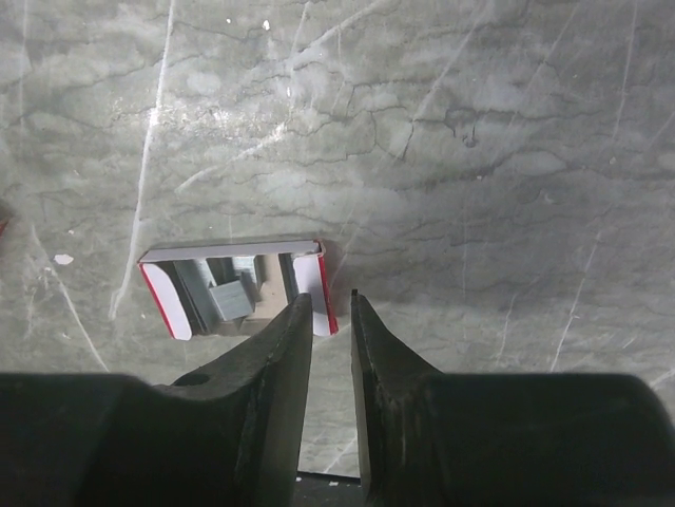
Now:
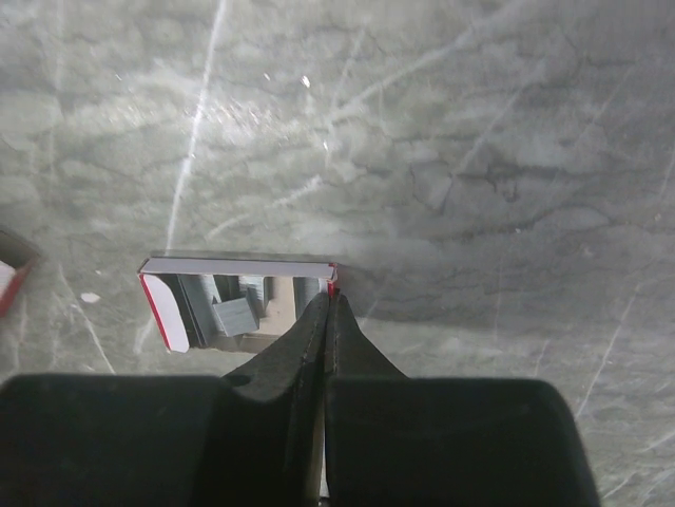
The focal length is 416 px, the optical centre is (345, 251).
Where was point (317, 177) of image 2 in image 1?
[282, 126]
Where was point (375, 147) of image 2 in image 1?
[336, 92]
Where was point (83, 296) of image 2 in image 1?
[57, 258]
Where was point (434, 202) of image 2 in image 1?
[395, 149]
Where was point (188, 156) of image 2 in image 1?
[155, 106]
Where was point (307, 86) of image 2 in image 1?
[268, 30]
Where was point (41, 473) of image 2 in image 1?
on the gripper
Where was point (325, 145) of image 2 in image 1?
[288, 92]
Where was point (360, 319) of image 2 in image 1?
[330, 275]
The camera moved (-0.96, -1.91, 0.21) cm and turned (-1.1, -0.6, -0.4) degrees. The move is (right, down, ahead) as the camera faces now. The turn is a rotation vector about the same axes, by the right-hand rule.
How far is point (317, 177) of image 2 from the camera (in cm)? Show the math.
Match in image 1: (282, 126)
Lens distortion: small
Without the rotation = (282, 126) rotated by (1.1, 0.6, 0.4) degrees = (287, 117)
Shift in y = 117 - 177 = -60 px
Pixels from centre = 117 - 251 = -134 px
Depth = (focal length * move down - pixels from centre * move ahead) / shift = (416 * (-1.91) - (-134) * 0.21) / (-60) = (-794.56 - (-28.14)) / (-60) = -766.42 / (-60) = 12.8 cm
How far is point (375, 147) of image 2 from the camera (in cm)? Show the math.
Match in image 1: (336, 92)
Lens distortion: small
Without the rotation = (336, 92) rotated by (1.1, 0.6, 0.4) degrees = (341, 83)
Shift in y = 83 - 147 = -64 px
Pixels from centre = 83 - 251 = -168 px
Depth = (focal length * move down - pixels from centre * move ahead) / shift = (416 * (-1.91) - (-168) * 0.21) / (-64) = (-794.56 - (-35.28)) / (-64) = -759.28 / (-64) = 11.9 cm
